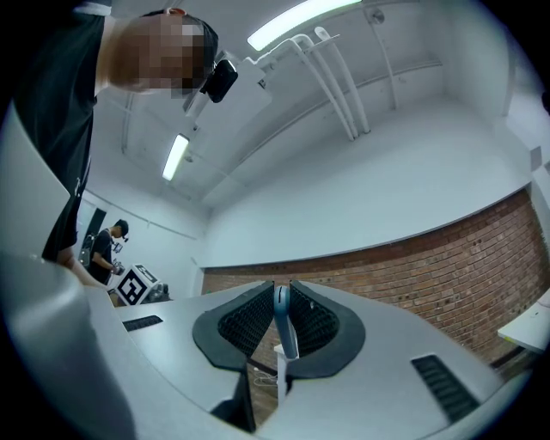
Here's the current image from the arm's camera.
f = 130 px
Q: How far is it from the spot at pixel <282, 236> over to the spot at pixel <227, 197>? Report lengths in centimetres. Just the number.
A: 219.2
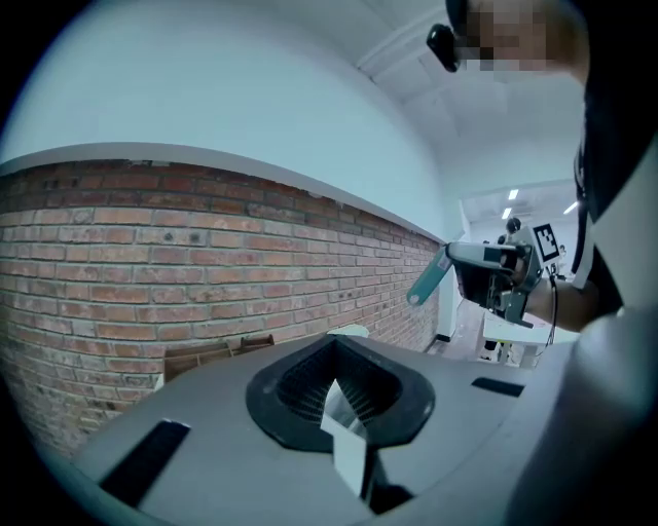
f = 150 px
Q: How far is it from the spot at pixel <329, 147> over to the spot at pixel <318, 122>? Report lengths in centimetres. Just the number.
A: 12.5
